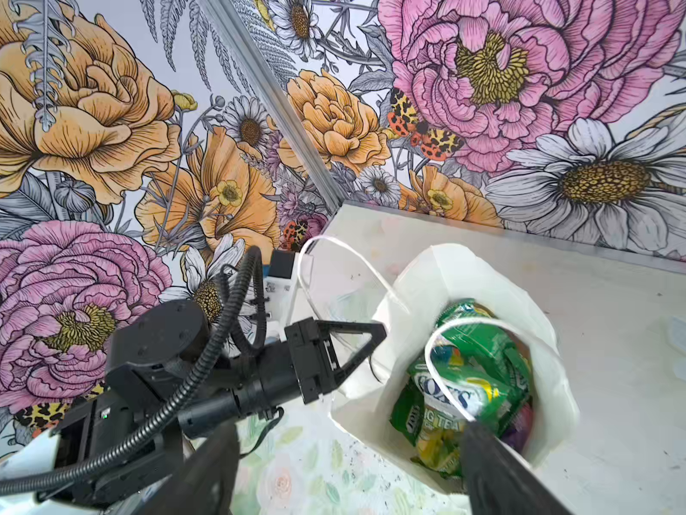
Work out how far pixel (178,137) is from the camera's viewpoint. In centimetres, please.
57.8 centimetres
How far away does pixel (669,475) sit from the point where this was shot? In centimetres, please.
32.1 centimetres
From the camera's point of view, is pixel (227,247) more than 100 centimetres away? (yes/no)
no
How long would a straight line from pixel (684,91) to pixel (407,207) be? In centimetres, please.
48.5 centimetres
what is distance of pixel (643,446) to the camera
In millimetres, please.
342 millimetres
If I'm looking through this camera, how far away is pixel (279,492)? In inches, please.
20.0 inches
